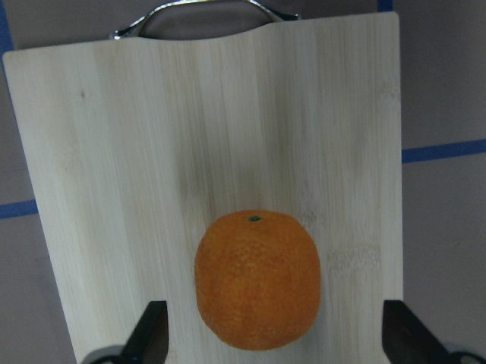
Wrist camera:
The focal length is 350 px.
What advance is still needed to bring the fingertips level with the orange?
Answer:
19 mm
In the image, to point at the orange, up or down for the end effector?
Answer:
up
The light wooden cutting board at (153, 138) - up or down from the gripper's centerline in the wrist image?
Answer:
up
